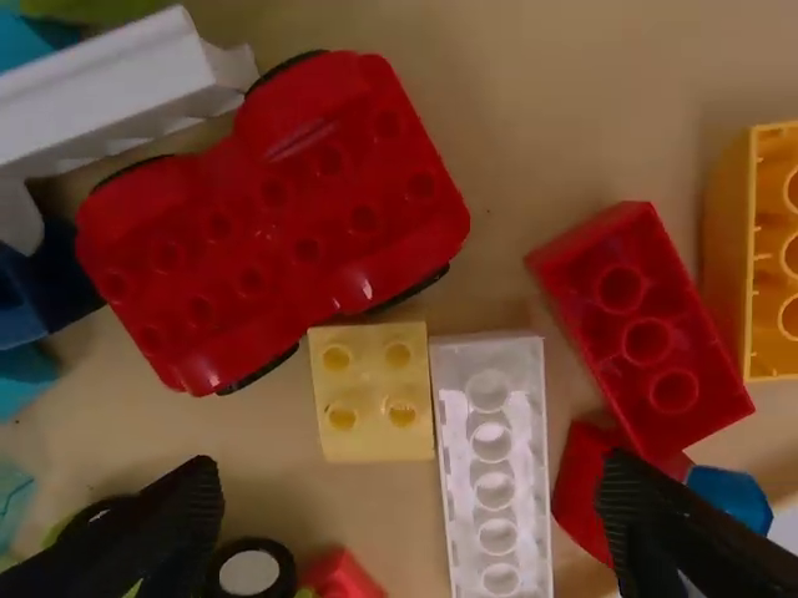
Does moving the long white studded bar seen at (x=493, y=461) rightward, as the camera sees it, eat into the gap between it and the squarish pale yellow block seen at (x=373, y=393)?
no

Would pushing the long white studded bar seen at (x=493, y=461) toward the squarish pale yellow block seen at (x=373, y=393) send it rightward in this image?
no

